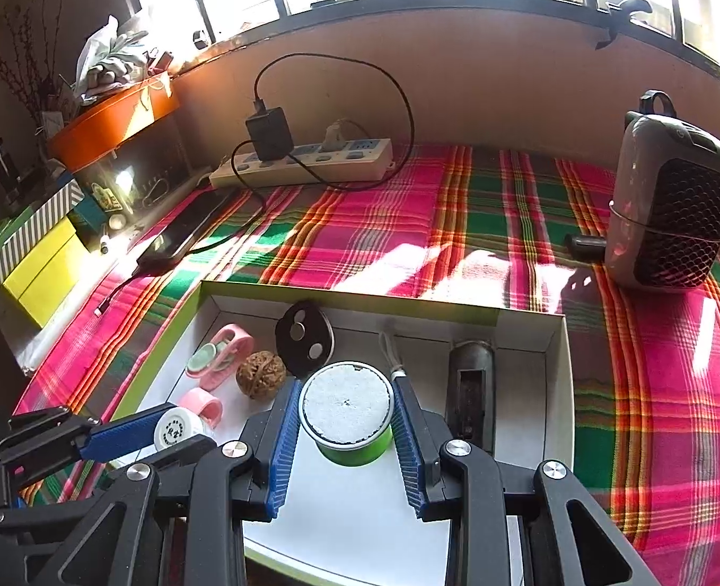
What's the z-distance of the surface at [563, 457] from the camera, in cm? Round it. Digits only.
11
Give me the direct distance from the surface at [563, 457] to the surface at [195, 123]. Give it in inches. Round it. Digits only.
26
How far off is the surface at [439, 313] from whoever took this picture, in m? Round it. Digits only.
0.17
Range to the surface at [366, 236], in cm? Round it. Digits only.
28
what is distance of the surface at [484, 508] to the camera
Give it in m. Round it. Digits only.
0.06
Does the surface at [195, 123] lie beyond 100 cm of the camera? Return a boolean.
false
